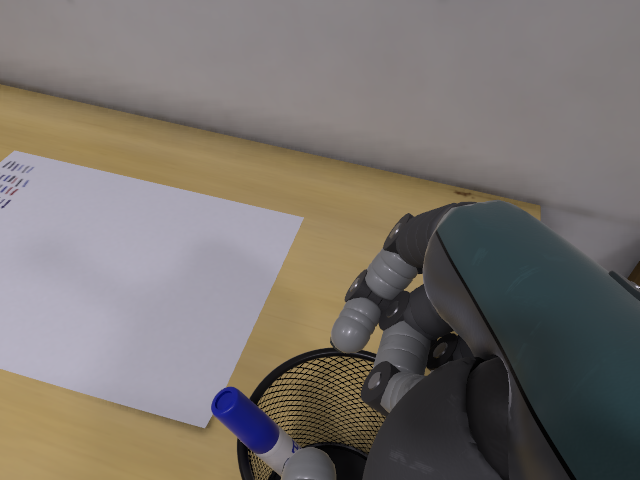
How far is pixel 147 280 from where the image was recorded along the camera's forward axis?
419 millimetres

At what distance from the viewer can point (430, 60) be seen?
1.483ft

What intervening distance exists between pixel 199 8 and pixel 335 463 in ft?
1.296

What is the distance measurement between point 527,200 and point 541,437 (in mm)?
473

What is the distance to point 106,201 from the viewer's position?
0.482 meters

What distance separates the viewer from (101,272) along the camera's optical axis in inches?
16.62

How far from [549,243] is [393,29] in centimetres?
37.5

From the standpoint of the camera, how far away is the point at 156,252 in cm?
44.1

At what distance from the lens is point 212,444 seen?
32.9cm

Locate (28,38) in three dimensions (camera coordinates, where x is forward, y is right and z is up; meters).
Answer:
(0.562, -0.304, 0.210)

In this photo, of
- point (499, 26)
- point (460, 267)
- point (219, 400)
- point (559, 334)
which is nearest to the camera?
point (559, 334)

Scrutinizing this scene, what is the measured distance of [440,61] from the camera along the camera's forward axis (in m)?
0.450

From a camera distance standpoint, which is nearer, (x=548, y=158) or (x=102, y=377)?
(x=102, y=377)

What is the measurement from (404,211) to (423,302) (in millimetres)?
329

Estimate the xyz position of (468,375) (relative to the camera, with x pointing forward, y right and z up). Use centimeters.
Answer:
(9.8, 2.7, -2.5)

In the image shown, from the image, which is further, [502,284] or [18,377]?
[18,377]

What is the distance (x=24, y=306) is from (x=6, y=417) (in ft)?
0.292

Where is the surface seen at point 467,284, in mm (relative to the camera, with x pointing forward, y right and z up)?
(113, 31, -9)

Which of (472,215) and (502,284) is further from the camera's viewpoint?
(472,215)

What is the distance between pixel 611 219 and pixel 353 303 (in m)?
0.408

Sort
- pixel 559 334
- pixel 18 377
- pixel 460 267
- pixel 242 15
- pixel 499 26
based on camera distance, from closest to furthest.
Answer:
1. pixel 559 334
2. pixel 460 267
3. pixel 18 377
4. pixel 499 26
5. pixel 242 15

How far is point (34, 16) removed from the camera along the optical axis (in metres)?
0.541

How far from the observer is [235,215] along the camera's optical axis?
47.8 cm
